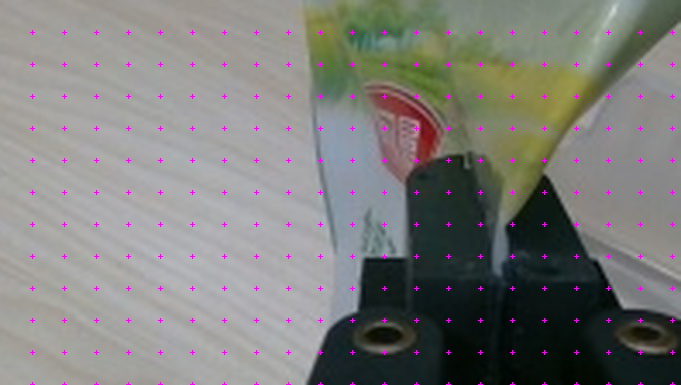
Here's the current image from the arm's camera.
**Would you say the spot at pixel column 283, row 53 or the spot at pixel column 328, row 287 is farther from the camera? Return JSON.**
{"result": "spot at pixel column 283, row 53"}

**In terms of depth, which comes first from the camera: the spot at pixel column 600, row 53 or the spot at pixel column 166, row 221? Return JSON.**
{"result": "spot at pixel column 600, row 53"}

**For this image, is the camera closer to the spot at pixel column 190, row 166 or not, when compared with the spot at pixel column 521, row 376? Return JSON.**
{"result": false}

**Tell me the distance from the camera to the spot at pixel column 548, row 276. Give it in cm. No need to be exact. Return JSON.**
{"result_cm": 8}

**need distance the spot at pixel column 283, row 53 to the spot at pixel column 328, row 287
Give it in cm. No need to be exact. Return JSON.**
{"result_cm": 14}

